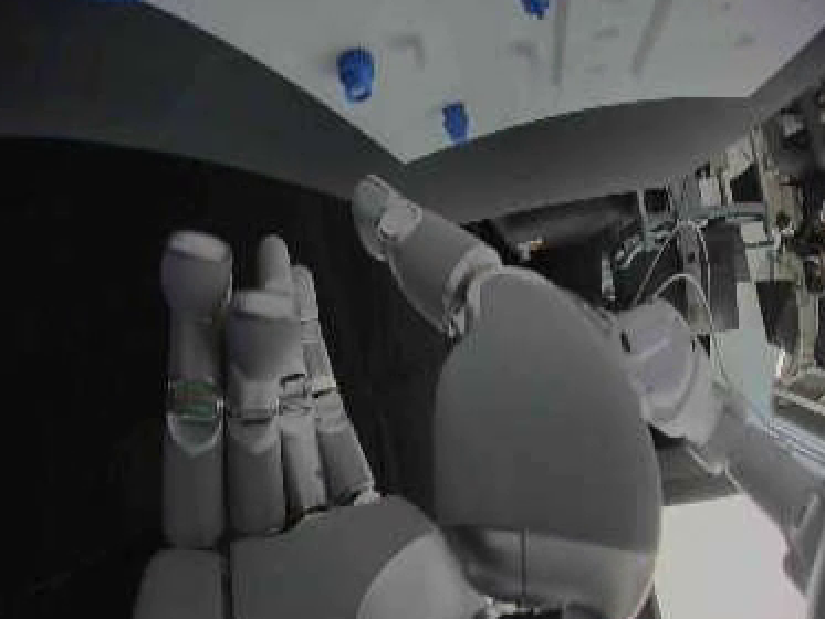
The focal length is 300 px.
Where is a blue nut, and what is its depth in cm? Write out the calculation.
Position in the image: (354, 65)
Edge pixels: (354, 49), (354, 100)
Size in the image = 100 - 49 = 51 px
Actual size ~ 2.5 cm
Distance = focal length * actual size / size in the image = 300 * 2.5 / 51 = 14.7 cm
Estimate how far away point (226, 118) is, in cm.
18.2
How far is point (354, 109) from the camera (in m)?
0.202
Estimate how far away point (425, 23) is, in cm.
12.9
